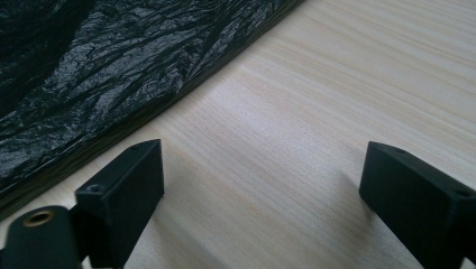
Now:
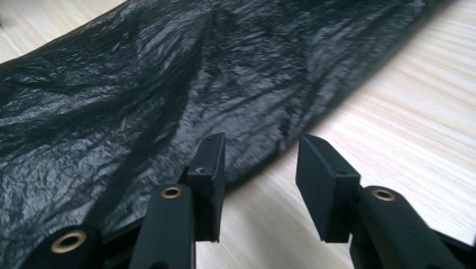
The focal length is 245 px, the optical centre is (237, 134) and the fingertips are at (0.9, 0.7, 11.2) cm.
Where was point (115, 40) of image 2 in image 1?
out of view
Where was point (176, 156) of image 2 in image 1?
[50, 95]
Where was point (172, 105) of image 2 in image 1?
[54, 46]
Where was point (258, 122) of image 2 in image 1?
[155, 62]
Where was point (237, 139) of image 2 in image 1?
[128, 78]
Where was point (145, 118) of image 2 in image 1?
[22, 63]
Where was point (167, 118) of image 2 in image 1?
[46, 58]
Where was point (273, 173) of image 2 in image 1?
[171, 113]
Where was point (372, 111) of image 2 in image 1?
[277, 52]
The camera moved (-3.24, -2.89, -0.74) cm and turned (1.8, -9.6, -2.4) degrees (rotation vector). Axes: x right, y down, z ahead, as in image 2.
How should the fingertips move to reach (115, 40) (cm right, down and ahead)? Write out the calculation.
Match in image 1: out of view, so can't triangulate
Depth ≈ 20.8 cm
Right of the camera = (x - centre x) * depth / focal length = (115 - 237) * 20.8 / 245 = -10.4 cm
Down from the camera = (y - centre y) * depth / focal length = (40 - 134) * 20.8 / 245 = -8.0 cm
From the fingertips = (right, down, depth) - fingertips = (-10.4, -8.0, 20.8) - (0.9, 0.7, 11.2) = (-11.3, -8.7, 9.6) cm
Between the fingers? no
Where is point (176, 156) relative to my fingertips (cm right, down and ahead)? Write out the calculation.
Match in image 1: (50, 95)
Lens distortion: small
With the camera's turn undone = (50, 95) rotated by (-1.8, 9.6, 2.4) degrees = (110, 100)
Parallax in x = 110 - 176 = -66 px
Pixels from centre = 110 - 237 = -127 px
Depth = (focal length * move right - pixels from centre * move ahead) / parallax = (245 * (-3.24) - (-127) * (-0.74)) / (-66) = (-793.8 - 93.98) / (-66) = -887.78 / (-66) = 13.5 cm
Right of the camera = (x - centre x) * depth / focal length = (176 - 237) * 13.5 / 245 = -3.4 cm
Down from the camera = (y - centre y) * depth / focal length = (156 - 134) * 13.5 / 245 = 1.2 cm
From the fingertips = (right, down, depth) - fingertips = (-3.4, 1.2, 13.5) - (0.9, 0.7, 11.2) = (-4.3, 0.5, 2.3) cm
Between the fingers? no
